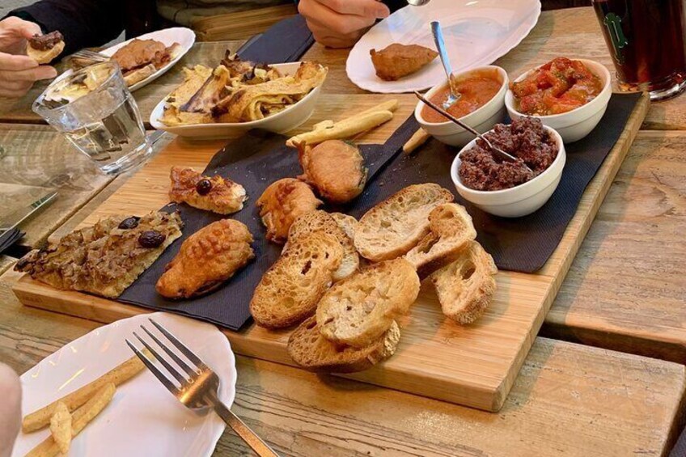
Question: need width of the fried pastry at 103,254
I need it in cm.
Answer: 6.3 cm

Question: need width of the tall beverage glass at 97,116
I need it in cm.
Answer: 7.7 cm

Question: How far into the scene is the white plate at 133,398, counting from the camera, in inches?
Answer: 27.4 in

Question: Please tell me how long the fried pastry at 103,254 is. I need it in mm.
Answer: 140 mm

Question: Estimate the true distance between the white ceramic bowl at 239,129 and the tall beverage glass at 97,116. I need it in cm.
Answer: 14.2 cm

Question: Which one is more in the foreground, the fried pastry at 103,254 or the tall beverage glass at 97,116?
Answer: the fried pastry

